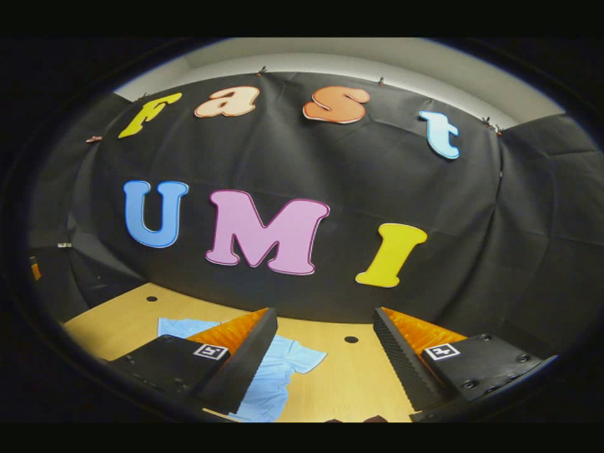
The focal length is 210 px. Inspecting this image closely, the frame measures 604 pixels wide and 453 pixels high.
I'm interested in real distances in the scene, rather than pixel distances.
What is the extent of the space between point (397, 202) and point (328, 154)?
0.930 ft

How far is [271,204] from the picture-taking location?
0.611 metres

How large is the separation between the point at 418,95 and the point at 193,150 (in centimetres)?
85.7

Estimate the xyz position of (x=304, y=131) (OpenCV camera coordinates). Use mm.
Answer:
(1, -343, 574)

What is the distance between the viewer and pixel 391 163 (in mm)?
565

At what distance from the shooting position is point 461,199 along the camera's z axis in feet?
1.836

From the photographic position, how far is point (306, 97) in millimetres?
561

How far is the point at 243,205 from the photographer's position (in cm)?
60.3

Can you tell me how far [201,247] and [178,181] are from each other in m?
0.275

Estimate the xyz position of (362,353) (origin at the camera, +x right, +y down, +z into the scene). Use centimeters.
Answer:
(21.7, 56.5, 61.1)

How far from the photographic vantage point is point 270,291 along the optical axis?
69.9cm

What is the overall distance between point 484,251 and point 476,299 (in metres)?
0.236

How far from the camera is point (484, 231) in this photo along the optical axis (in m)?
0.553

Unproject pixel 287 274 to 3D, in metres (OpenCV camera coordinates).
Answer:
(-0.051, 0.187, 0.673)

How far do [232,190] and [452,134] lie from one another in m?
0.821

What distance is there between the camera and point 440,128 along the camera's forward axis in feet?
1.730

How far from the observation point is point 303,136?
1.891 feet

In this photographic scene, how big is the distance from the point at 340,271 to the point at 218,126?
2.326 ft
